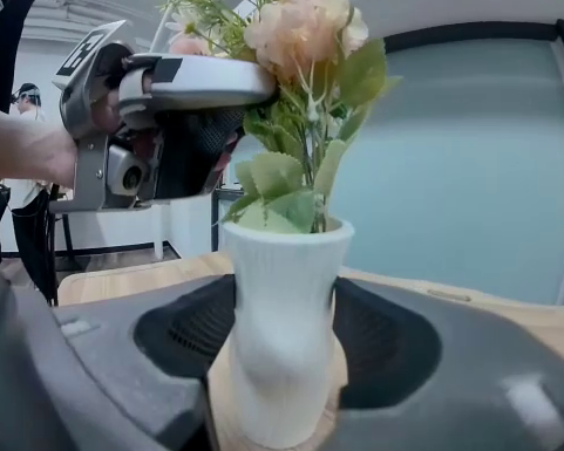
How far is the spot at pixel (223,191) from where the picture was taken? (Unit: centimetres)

160.1 cm

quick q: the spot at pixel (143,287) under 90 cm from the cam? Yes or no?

yes

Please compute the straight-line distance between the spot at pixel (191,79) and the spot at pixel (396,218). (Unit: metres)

0.893 m

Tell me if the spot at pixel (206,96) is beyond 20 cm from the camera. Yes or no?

no

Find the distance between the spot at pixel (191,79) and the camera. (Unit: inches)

2.8 in

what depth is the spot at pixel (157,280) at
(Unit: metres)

0.420 m

